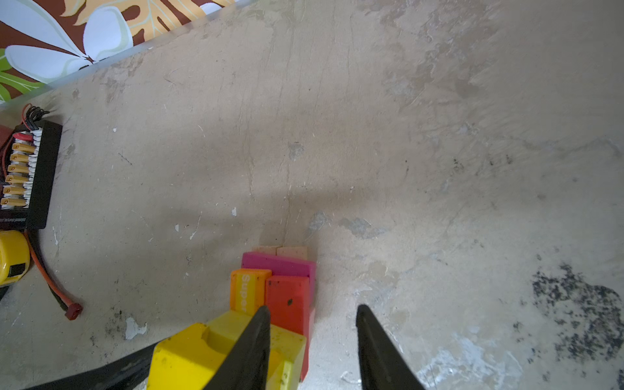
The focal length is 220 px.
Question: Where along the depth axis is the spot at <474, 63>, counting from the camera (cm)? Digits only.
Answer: 18.6

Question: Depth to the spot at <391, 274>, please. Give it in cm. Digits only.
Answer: 17.9

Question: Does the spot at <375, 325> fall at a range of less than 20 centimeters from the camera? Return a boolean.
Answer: true

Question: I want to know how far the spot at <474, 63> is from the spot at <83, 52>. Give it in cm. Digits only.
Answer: 51.9

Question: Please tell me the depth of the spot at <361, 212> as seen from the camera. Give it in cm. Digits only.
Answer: 19.2

